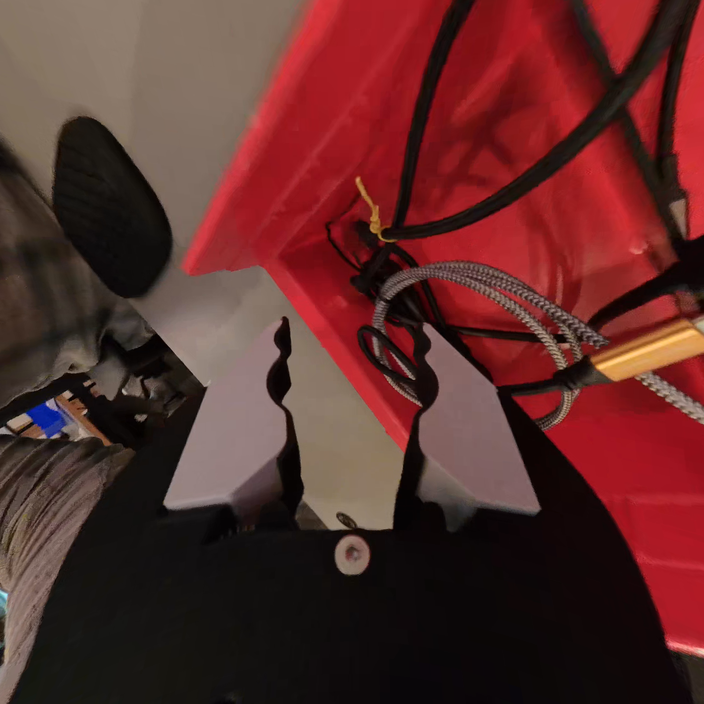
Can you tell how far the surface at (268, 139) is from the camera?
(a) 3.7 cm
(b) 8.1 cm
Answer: b
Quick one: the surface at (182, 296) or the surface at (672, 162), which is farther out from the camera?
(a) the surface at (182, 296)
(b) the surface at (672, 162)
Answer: a
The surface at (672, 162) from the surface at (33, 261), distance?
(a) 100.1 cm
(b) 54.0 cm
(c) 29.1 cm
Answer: b
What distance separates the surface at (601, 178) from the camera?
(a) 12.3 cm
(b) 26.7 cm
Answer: a
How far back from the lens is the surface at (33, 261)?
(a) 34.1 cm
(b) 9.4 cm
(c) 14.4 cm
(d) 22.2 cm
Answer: a
